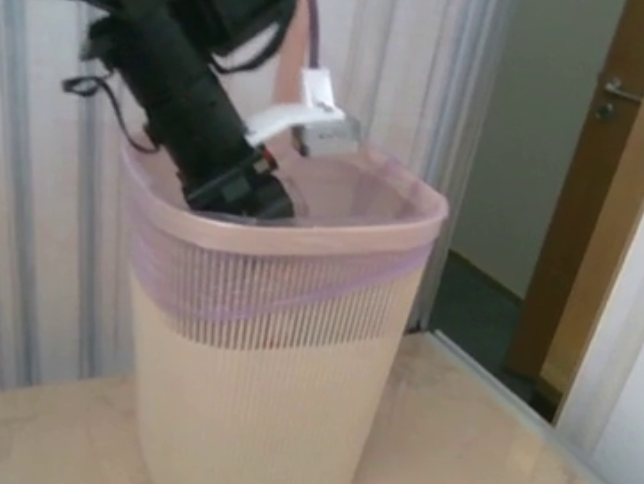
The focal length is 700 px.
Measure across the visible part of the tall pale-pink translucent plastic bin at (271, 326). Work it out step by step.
Actual size ≈ 22.4 cm
Edges: (136, 338), (402, 329)
Size in the image = √((402 − 136)² + (338 − 329)²) = 266 px
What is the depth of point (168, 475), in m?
0.63
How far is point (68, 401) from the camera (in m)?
0.77
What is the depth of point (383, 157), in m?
0.65
